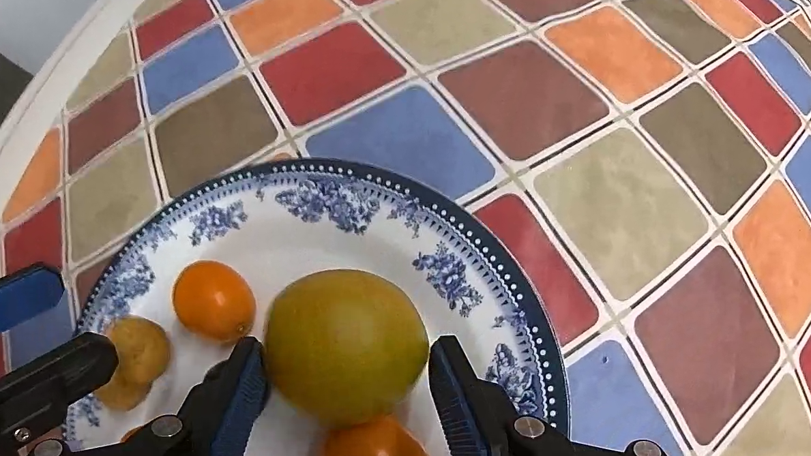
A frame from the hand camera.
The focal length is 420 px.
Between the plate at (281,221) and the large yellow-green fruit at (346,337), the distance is 3 inches.
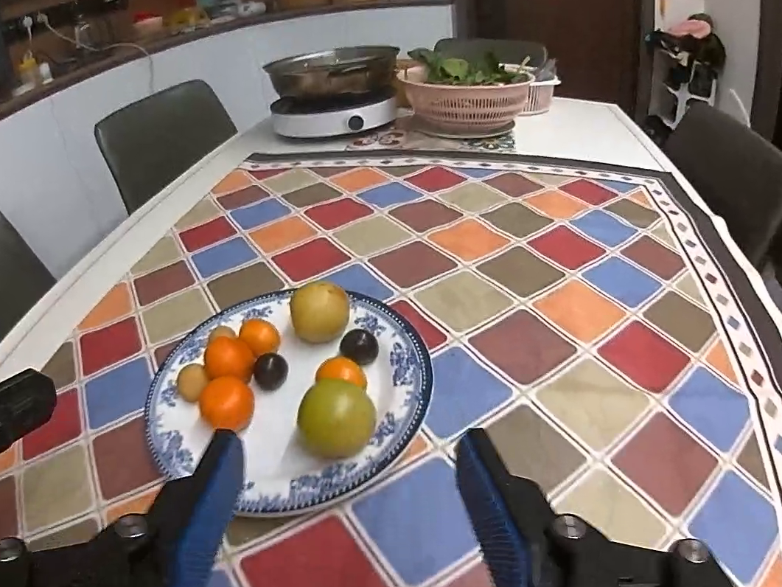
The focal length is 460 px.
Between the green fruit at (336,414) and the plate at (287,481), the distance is 2 inches.
